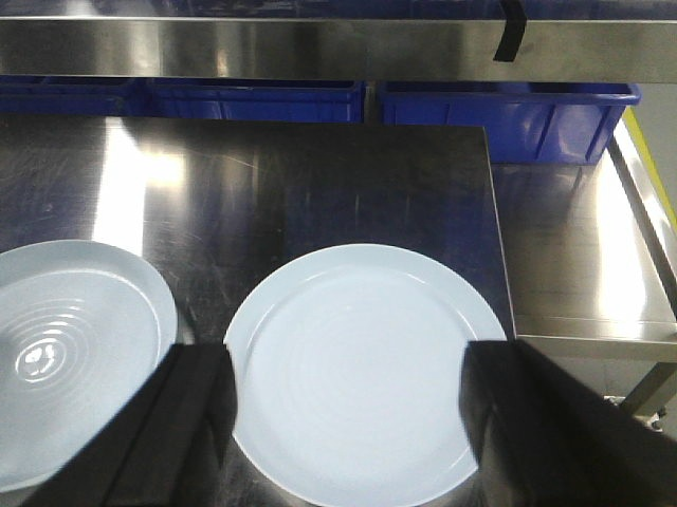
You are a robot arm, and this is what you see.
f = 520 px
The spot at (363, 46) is 8.0 cm above the work surface.
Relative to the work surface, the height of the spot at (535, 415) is 23.2 cm.
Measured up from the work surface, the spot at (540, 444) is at 23.5 cm.
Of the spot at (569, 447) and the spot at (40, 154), the spot at (569, 447) is higher.
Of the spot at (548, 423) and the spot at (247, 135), the spot at (548, 423) is higher.
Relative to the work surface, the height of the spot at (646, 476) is 24.6 cm.
